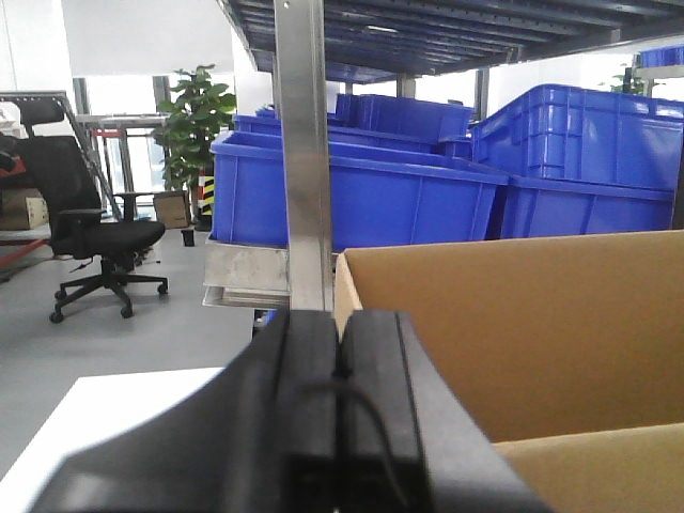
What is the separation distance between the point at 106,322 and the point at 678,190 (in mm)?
2483

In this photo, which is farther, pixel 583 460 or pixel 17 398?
pixel 17 398

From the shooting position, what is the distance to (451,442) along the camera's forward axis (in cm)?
6.9

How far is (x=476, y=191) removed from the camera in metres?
0.826

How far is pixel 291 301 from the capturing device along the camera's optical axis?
0.771 m

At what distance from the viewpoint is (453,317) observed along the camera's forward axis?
42.1 cm

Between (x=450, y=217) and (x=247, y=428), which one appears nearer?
(x=247, y=428)

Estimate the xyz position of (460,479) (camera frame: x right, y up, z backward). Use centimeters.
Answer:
(1.5, -2.9, -6.2)

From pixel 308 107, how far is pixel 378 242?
246mm

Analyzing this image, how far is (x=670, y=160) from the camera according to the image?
0.868 metres

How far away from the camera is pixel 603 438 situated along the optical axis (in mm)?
191

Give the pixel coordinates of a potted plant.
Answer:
[198, 118]

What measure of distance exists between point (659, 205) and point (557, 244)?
0.568m

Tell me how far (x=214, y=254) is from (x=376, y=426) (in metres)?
0.781

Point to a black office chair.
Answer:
(92, 219)

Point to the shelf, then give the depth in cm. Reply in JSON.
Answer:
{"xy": [302, 160], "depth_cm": 71.1}

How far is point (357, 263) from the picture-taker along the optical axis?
0.402 metres

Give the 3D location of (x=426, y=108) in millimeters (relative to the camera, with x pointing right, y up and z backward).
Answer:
(259, 324, -1391)

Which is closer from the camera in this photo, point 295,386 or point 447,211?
point 295,386

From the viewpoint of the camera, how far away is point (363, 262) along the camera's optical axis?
40.2 centimetres
